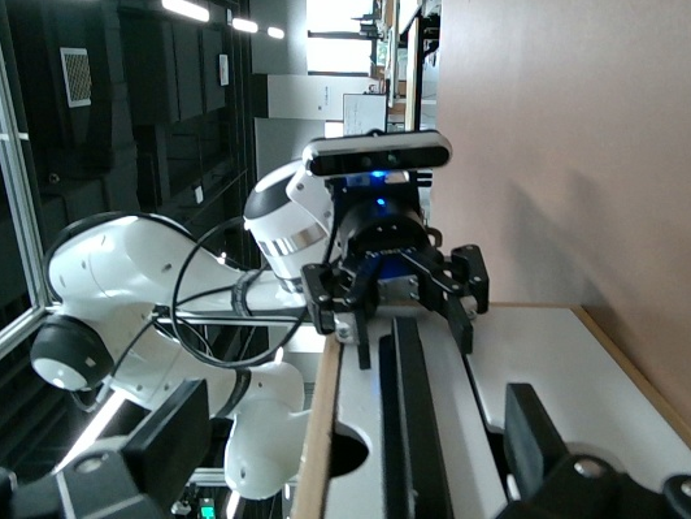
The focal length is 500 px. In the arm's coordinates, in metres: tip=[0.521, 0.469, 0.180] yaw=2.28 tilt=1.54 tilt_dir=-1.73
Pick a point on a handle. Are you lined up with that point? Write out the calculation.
Handle: pixel (411, 414)
Going straight down, the gripper lands: right of the picture
Offset right in the picture ≈ -0.057 m
Offset up in the picture ≈ 0.015 m
Picture right, in the arm's axes = (cos(yaw), sin(yaw)) = (cos(2.28), sin(2.28)) = (-0.651, 0.759)
Picture up, in the arm's axes = (-sin(yaw), cos(yaw)) = (-0.759, -0.651)
Move = offset right × picture right + offset up × picture up = -0.057 × (-0.651, 0.759) + 0.015 × (-0.759, -0.651) = (0.026, -0.053) m
New position = tip + move = (0.521, 0.469) + (0.026, -0.053) = (0.547, 0.416) m
Distance to move = √(0.026² + (-0.053)²) = 0.059 m
Lined up (within 0.02 m)? 0.059 ≥ 0.02, so no
